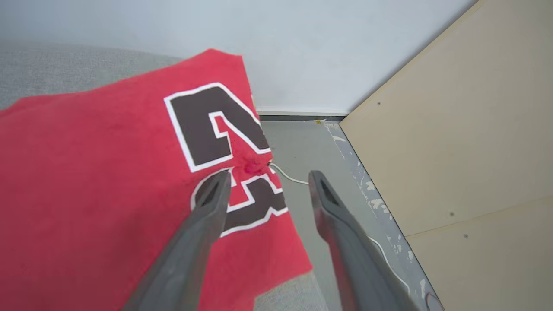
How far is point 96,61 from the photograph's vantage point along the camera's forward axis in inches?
9.26

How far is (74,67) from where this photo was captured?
0.708 feet

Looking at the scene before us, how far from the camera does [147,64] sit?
0.268 m
